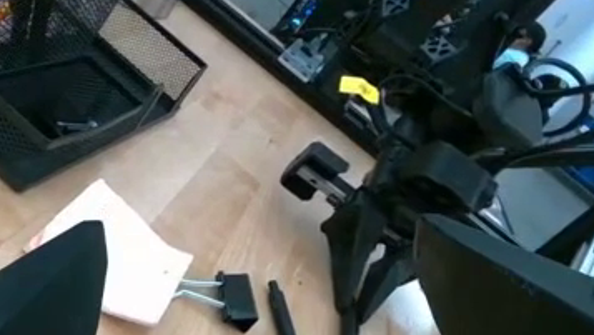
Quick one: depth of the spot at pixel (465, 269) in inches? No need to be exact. Approx. 4 inches
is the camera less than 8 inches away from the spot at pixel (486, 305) Yes
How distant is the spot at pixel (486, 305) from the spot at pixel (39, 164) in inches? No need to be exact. Approx. 10 inches
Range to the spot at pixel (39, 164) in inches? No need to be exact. Approx. 11 inches
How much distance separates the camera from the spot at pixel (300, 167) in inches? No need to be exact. Approx. 17 inches
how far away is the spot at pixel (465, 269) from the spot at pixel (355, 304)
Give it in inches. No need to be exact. Approx. 13 inches
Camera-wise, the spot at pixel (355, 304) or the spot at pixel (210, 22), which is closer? The spot at pixel (355, 304)
